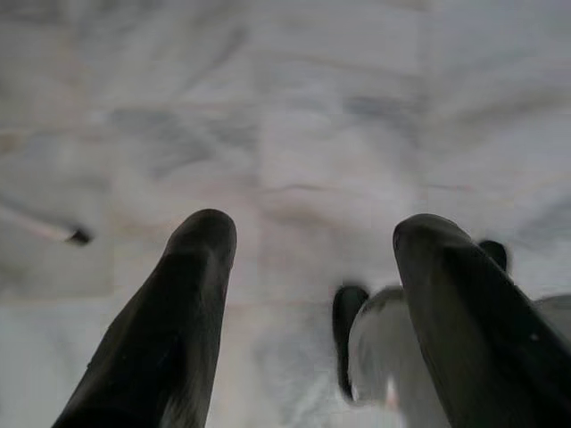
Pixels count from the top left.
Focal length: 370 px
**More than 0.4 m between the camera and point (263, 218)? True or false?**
True

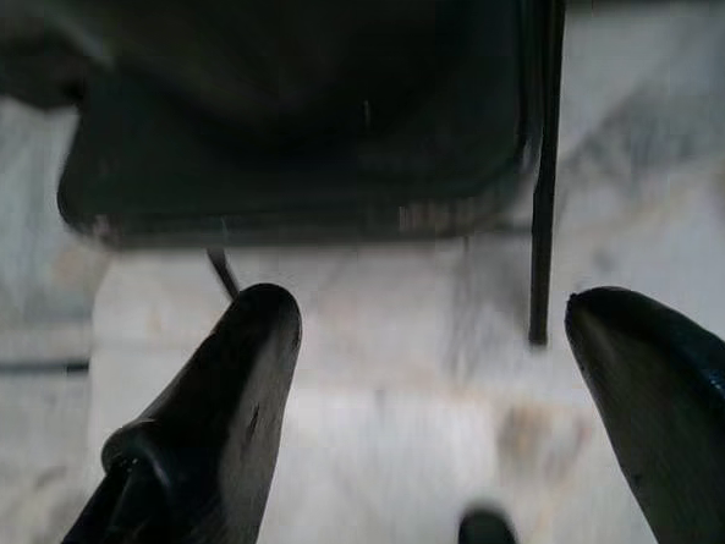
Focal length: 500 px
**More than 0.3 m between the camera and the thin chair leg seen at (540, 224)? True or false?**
True

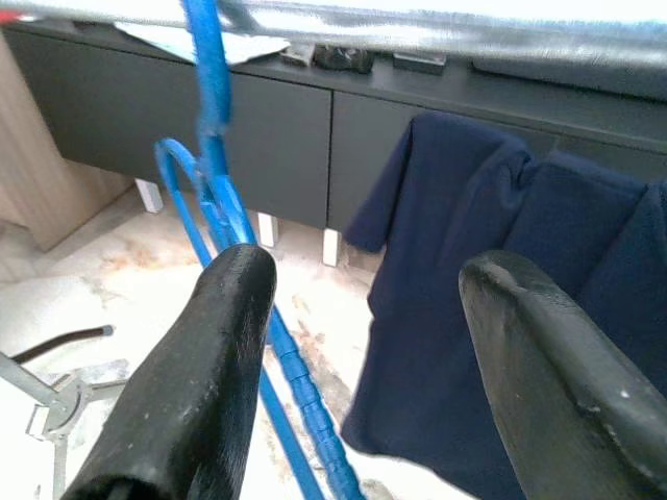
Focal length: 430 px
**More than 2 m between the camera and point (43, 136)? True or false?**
False

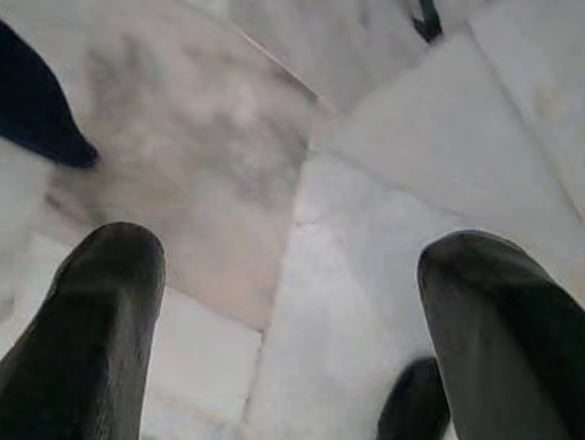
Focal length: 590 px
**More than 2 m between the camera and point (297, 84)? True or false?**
False

